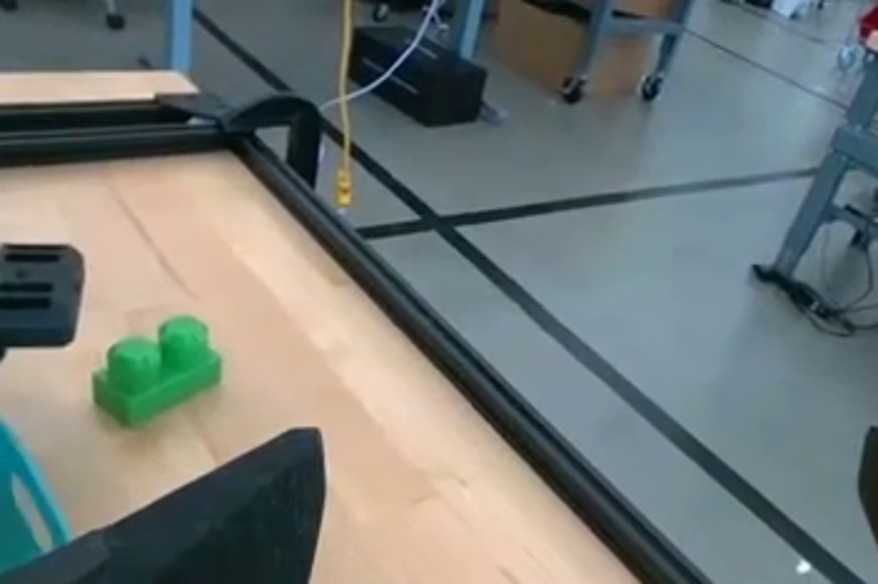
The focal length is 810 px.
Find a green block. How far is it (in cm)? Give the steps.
Position in the image: (158, 370)
Opposite edges: (95, 401), (208, 344)
Span in the image = √((208 - 95)² + (401 - 344)²) = 127 px
Physical span ≈ 6.5 cm
Depth = focal length · physical span / span in the image = 810 · 6.5 / 127 = 41.5 cm
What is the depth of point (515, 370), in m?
1.98
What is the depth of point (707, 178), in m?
3.42
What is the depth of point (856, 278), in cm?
290.2
